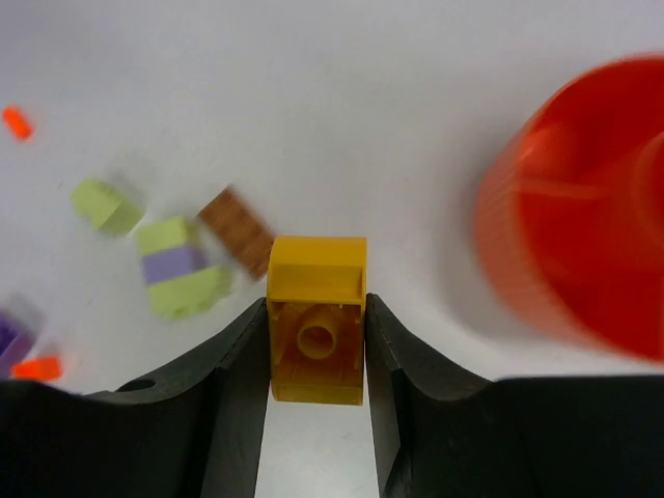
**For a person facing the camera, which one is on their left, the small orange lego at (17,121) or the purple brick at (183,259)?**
the purple brick

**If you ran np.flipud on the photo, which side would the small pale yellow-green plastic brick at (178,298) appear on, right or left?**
left

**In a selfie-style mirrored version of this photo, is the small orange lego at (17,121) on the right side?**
yes

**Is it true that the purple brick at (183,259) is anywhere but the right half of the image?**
yes

